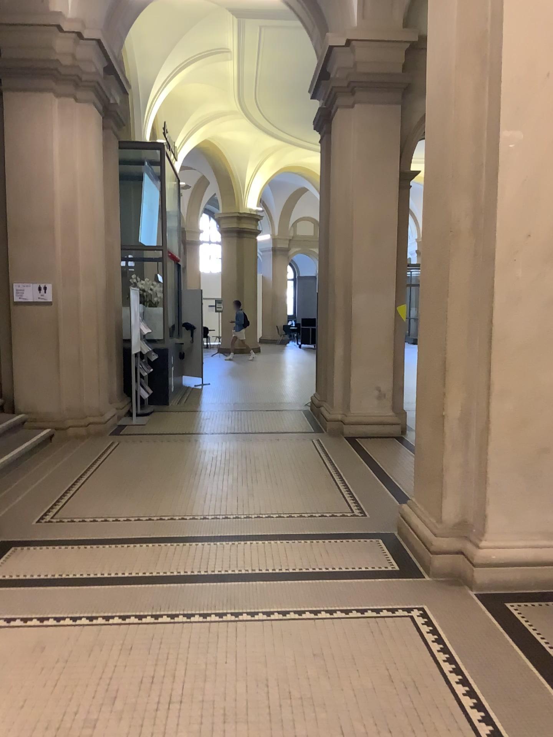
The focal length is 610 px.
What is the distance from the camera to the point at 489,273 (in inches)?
133

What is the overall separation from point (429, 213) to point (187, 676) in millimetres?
2839

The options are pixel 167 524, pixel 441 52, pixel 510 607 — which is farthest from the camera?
pixel 167 524

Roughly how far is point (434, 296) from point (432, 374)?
0.49 metres

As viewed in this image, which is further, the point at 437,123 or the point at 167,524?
the point at 167,524

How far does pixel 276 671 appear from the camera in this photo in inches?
103

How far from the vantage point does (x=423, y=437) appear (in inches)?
158

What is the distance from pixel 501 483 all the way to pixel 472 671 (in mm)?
1145

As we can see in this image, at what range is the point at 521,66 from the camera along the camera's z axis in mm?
3246

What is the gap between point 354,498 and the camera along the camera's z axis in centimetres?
486

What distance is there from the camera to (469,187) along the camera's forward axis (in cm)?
343

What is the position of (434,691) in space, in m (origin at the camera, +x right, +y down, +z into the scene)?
(0.64, 1.34, 2.47)

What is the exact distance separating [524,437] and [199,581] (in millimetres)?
1977

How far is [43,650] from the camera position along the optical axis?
2.76 metres

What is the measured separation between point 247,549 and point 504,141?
2.84 m

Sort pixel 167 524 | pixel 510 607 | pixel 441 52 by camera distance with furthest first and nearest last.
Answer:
1. pixel 167 524
2. pixel 441 52
3. pixel 510 607

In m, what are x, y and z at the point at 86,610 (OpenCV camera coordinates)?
(-0.96, 1.28, 3.12)

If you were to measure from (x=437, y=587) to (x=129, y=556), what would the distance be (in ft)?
6.09

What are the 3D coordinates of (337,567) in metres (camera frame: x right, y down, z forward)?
(0.37, 1.24, 3.66)

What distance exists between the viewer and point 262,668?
2639 mm

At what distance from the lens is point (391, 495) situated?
4844mm
